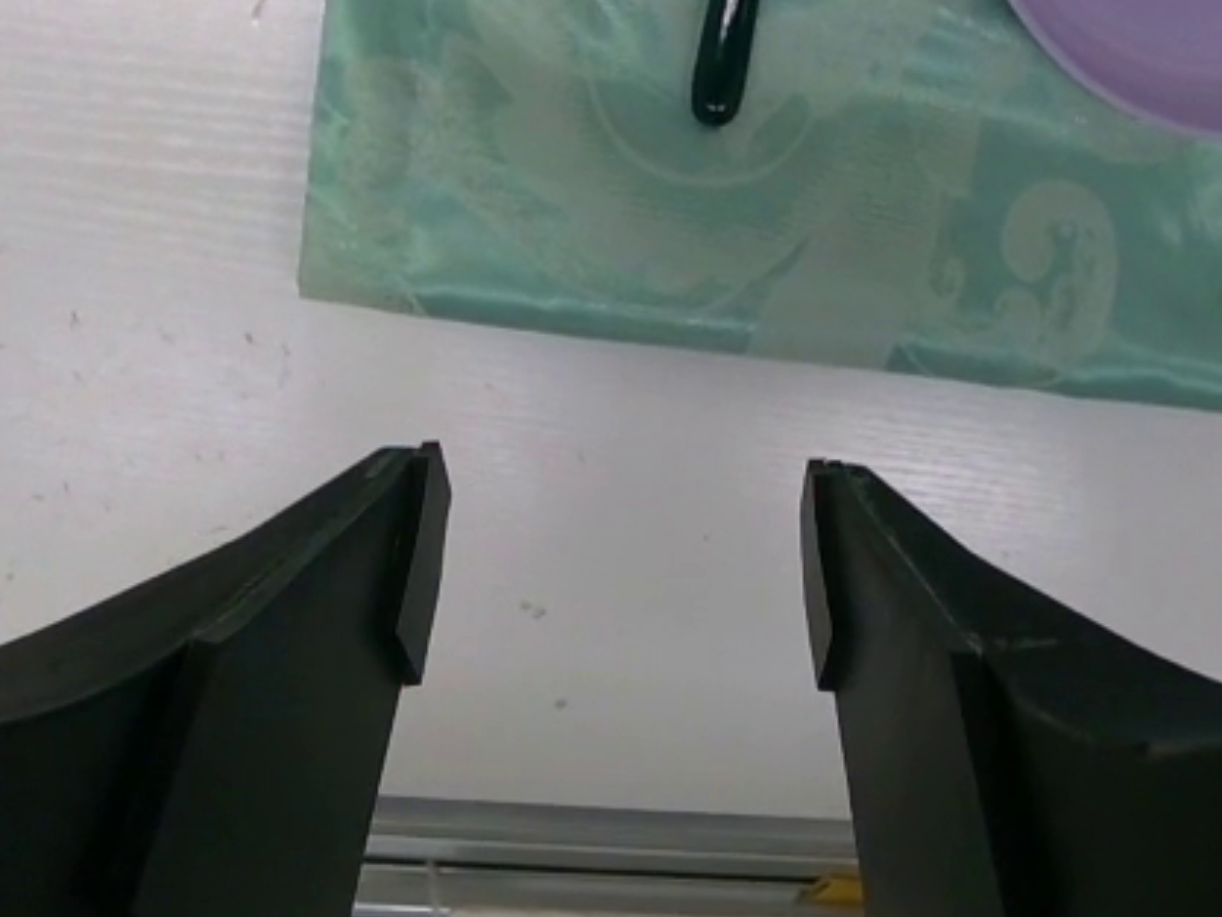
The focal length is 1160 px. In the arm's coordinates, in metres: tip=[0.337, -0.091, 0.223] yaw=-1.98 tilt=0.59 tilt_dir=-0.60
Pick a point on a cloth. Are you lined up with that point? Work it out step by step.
Cloth: pixel (918, 203)
Where the gripper would land: (559, 204)
Gap right in the image ≈ 0.110 m
Gap up in the image ≈ -0.001 m
Image right, in the arm's axes = (cos(yaw), sin(yaw)) = (cos(-1.98), sin(-1.98)) = (-0.398, -0.917)
Image up, in the arm's axes = (-sin(yaw), cos(yaw)) = (0.917, -0.398)
Move = gap right × image right + gap up × image up = 0.110 × (-0.398, -0.917) + (-0.001) × (0.917, -0.398) = (-0.045, -0.100) m
Target = tip + move = (0.337, -0.091) + (-0.045, -0.100) = (0.292, -0.191) m
Distance to move = √((-0.045)² + (-0.100)²) = 0.110 m
Lined up (within 0.02 m)? 0.110 ≥ 0.02, so no
